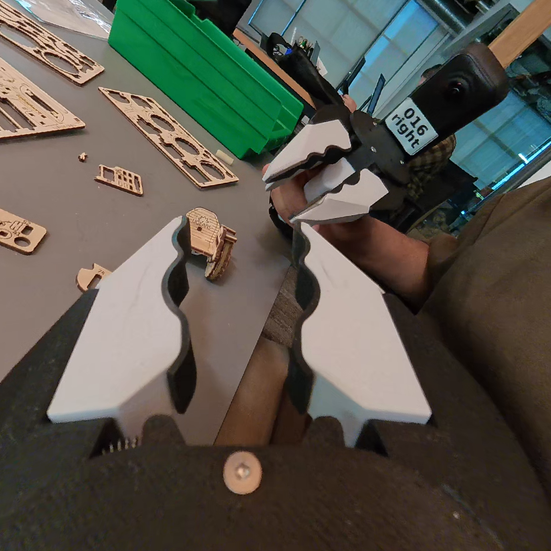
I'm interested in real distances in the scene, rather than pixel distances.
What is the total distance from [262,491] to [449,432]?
1.44 inches

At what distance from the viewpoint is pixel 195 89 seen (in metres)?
0.439

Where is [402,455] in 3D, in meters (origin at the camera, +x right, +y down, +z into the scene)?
(0.021, 0.031, 0.061)

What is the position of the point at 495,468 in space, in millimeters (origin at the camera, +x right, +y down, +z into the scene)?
(36, 32, 61)

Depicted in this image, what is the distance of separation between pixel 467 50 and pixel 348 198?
0.128 m

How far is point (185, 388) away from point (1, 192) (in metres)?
0.184

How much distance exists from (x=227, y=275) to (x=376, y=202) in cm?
12.7

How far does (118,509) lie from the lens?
4.7 cm

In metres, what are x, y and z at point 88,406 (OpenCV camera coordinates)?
(-0.037, 0.025, 0.062)

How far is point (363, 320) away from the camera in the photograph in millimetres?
86

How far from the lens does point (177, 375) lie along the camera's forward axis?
0.071 metres

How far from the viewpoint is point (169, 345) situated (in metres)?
0.075

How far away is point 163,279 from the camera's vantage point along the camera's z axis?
0.094 metres

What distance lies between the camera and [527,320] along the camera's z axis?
0.774 feet

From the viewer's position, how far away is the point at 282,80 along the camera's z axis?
4.961 feet

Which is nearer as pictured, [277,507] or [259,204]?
[277,507]

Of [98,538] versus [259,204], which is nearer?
[98,538]

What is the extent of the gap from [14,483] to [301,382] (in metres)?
0.055

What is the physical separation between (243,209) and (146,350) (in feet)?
1.022

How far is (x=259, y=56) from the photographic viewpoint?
1465 mm
